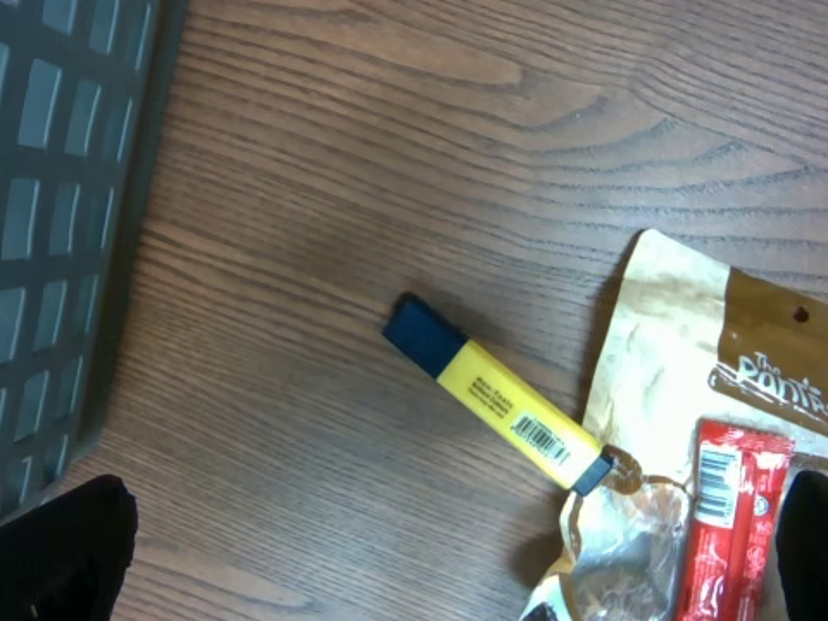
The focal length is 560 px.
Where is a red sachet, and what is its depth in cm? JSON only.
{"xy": [742, 454], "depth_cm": 23.0}
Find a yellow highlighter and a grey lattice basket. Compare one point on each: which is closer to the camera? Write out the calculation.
Yellow highlighter: at (551, 439), depth ~ 24.8 cm
Grey lattice basket: at (12, 94), depth ~ 15.6 cm
Compare the depths: 15.6 < 24.8
Answer: grey lattice basket
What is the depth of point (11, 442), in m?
0.203
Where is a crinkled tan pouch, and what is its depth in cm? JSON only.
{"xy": [727, 351], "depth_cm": 23.0}
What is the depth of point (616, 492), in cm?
25.0
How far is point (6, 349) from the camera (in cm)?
18.4
